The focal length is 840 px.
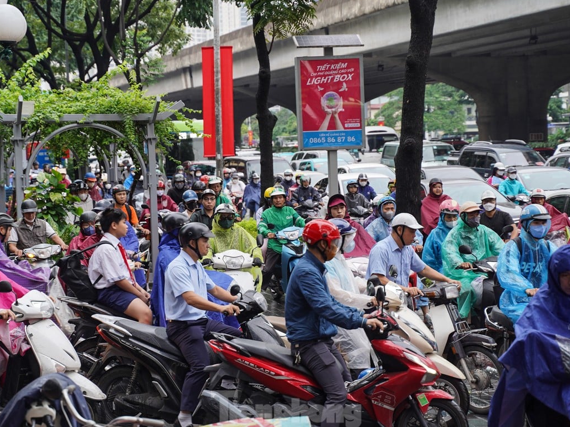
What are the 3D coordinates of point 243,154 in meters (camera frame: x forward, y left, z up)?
(36.35, 1.81, 2.58)

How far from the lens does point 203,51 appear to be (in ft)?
67.8

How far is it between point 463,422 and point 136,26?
23.3m

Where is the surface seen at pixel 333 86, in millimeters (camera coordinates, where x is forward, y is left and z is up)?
(12967, -758, 1972)

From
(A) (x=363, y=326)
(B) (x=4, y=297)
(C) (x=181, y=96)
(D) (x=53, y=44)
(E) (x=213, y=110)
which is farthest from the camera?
(C) (x=181, y=96)

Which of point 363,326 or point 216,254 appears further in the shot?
point 216,254

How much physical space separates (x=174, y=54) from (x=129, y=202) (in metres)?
20.9

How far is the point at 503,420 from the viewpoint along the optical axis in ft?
15.3

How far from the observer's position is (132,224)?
41.3 feet

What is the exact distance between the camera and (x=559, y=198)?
1345 centimetres

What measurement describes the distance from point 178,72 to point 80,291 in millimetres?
43323

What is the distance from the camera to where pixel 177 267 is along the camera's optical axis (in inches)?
246

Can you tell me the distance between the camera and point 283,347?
5.92 meters

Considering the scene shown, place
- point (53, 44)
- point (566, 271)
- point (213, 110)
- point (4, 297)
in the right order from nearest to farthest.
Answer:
1. point (566, 271)
2. point (4, 297)
3. point (213, 110)
4. point (53, 44)

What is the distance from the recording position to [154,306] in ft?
23.6

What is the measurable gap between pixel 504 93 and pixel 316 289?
38171 millimetres

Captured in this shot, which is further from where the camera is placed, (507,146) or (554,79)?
(554,79)

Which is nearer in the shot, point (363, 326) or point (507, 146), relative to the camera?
point (363, 326)

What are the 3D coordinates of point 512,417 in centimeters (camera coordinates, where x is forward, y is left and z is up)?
(465, -126, -114)

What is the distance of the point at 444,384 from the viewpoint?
644 cm

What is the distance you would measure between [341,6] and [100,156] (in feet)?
51.7

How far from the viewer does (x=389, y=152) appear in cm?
3088

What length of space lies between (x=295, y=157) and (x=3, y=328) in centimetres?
3018
